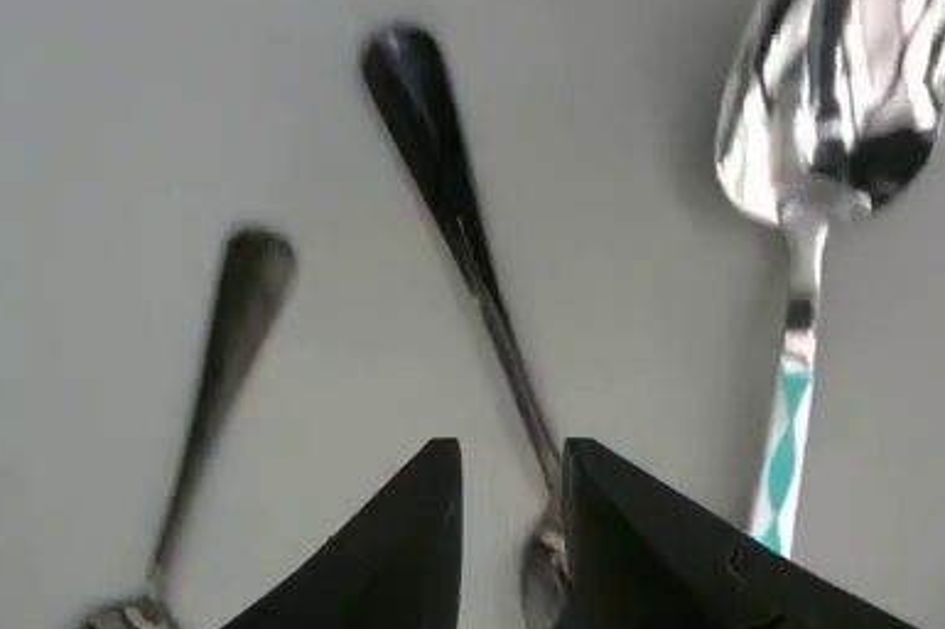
Input: How far must I push the gripper forward so the fingertips line up with the dark spoon at <462, 227>?
Output: 0.081 m
Input: How far left/right must the TCP travel to sit in line with the teal-handled spoon at <825, 153>?
Output: 0.063 m right
Input: How far in front of the tool tip does the teal-handled spoon at <825, 153> sit along the approach axis, ignoring sideways offset?
Output: 0.065 m
